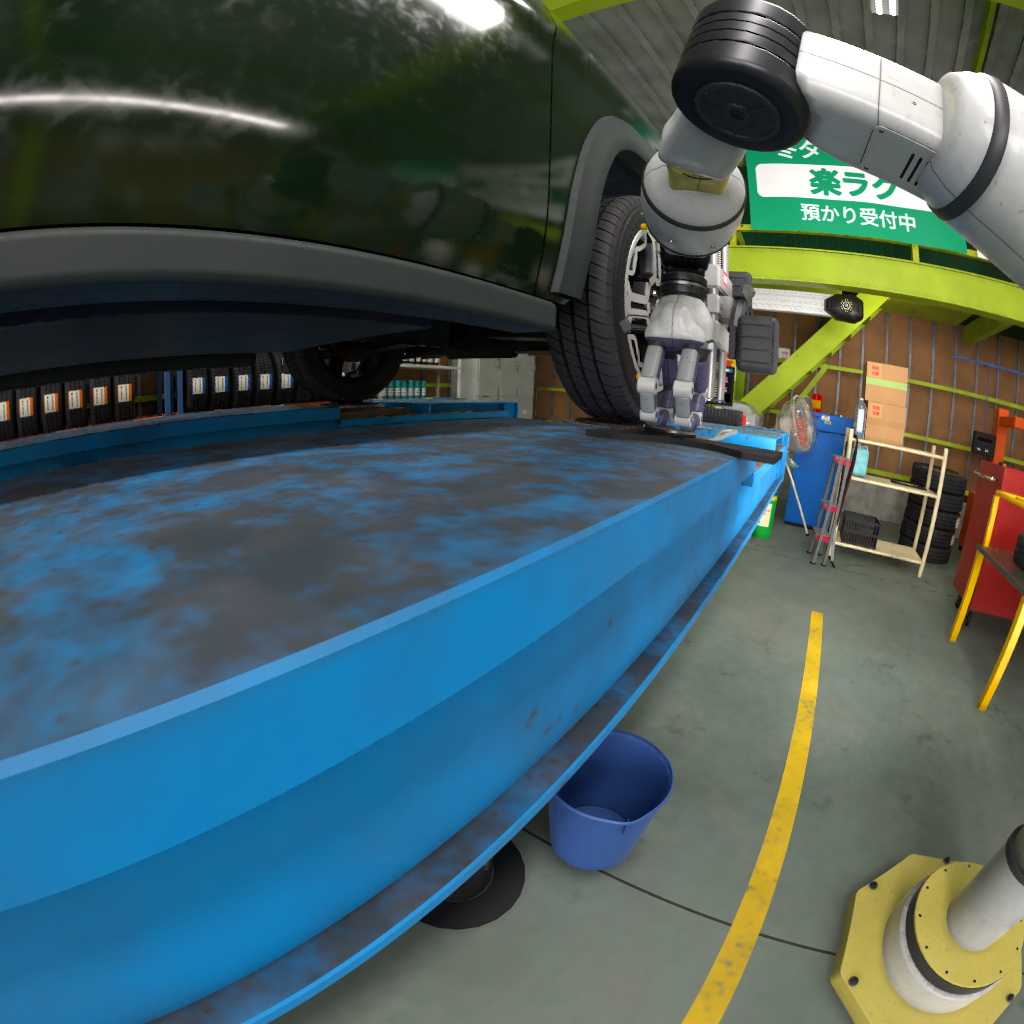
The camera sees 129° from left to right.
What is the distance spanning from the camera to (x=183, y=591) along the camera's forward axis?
14.4 centimetres

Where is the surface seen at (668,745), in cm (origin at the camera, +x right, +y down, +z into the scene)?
(48.4, 72.3, 122.9)

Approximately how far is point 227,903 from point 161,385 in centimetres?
390.5

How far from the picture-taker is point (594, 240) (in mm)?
803

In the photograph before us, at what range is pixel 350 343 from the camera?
1.732 metres

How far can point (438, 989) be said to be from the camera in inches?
20.04

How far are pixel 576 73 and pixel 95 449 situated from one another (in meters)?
1.579

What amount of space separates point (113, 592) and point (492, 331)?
4.253 ft

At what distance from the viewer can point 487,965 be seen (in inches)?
22.55

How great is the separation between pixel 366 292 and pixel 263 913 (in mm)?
525

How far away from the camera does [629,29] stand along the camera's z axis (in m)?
2.337

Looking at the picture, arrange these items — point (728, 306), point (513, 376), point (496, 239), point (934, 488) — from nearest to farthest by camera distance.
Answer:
point (496, 239)
point (728, 306)
point (934, 488)
point (513, 376)

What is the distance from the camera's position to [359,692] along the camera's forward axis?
0.136 m

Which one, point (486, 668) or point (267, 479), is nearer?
point (486, 668)

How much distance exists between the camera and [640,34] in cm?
235.6

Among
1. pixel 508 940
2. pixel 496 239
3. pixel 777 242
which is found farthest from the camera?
pixel 777 242

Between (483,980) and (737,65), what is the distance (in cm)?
127.9

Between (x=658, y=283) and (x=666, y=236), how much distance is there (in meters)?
0.536

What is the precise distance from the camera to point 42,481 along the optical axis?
31.8 cm

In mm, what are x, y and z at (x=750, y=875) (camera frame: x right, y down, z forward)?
(566, 863, 734)

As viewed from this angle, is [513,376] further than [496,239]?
Yes

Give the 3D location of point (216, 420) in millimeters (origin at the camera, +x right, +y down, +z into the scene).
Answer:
(-970, -300, 1261)

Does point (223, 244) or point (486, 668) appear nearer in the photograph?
point (486, 668)
